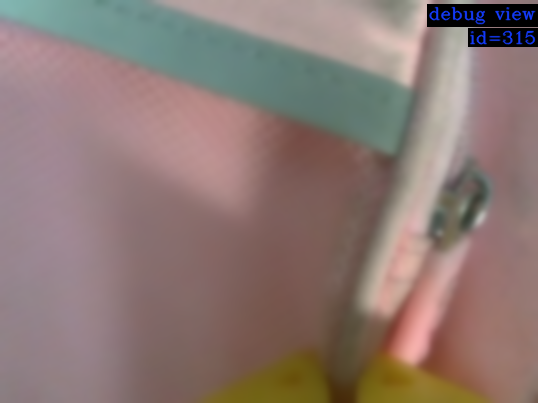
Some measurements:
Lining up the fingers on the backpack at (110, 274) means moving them 4 centimeters to the left and 2 centimeters up.
